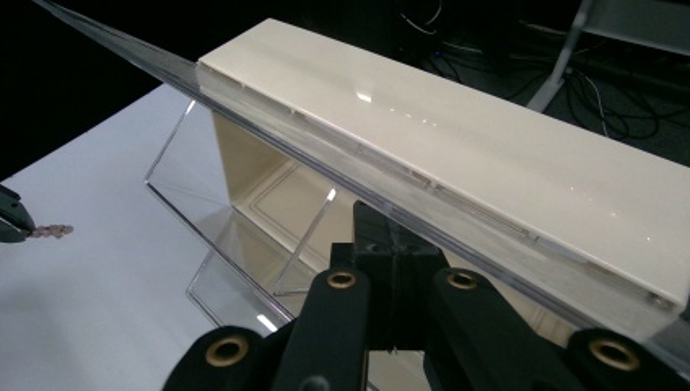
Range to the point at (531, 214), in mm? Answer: 136 mm
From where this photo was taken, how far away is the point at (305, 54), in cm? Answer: 22.0 cm
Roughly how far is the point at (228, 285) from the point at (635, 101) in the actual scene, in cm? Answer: 180.0 cm
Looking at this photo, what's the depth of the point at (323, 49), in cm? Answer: 22.1 cm
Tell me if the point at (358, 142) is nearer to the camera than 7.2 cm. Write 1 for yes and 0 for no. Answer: 0
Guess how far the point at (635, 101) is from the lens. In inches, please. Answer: 57.7 in
